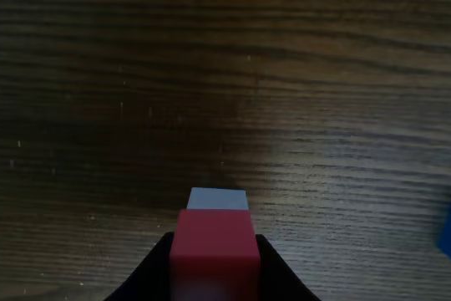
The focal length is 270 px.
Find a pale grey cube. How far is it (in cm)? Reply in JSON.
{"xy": [217, 199], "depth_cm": 11.8}
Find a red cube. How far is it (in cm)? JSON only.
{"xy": [214, 245], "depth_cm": 8.1}
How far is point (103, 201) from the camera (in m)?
0.135
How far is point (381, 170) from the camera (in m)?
0.127
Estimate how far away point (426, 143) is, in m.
0.123
